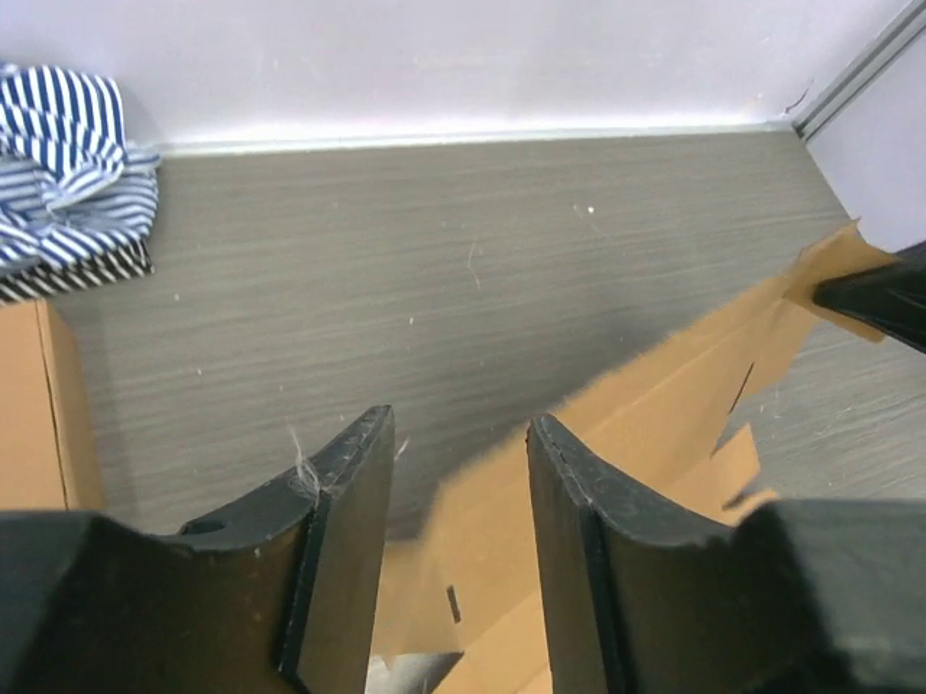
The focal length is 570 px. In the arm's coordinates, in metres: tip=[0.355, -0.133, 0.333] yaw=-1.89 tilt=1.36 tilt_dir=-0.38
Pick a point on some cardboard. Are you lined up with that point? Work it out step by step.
Cardboard: at (49, 470)
Going straight down, the gripper lands at: (353, 558)
Error right in the picture: about -0.195 m
Error up in the picture: about 0.037 m
Picture right, in the arm's axes = (cos(yaw), sin(yaw)) = (cos(-1.89), sin(-1.89)) = (-0.314, -0.949)
Picture up, in the arm's axes = (-sin(yaw), cos(yaw)) = (0.949, -0.314)
Move = error right * picture right + error up * picture up = -0.195 * (-0.314, -0.949) + 0.037 * (0.949, -0.314) = (0.096, 0.173) m
Target = tip + move = (0.355, -0.133) + (0.096, 0.173) = (0.451, 0.040) m
Distance to move = sqrt(0.096^2 + 0.173^2) = 0.198 m
Lined up (within 0.02 m)? 0.198 >= 0.02, so no
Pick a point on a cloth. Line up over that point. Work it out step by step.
Cloth: at (78, 187)
Going straight down, the gripper lands at: (353, 558)
Error right in the picture: about -0.233 m
Error up in the picture: about 0.247 m
Picture right, in the arm's axes = (cos(yaw), sin(yaw)) = (cos(-1.89), sin(-1.89)) = (-0.314, -0.949)
Picture up, in the arm's axes = (-sin(yaw), cos(yaw)) = (0.949, -0.314)
Move = error right * picture right + error up * picture up = -0.233 * (-0.314, -0.949) + 0.247 * (0.949, -0.314) = (0.308, 0.144) m
Target = tip + move = (0.355, -0.133) + (0.308, 0.144) = (0.663, 0.011) m
Distance to move = sqrt(0.308^2 + 0.144^2) = 0.340 m
Lined up to begin with (within 0.02 m)? 0.340 >= 0.02, so no
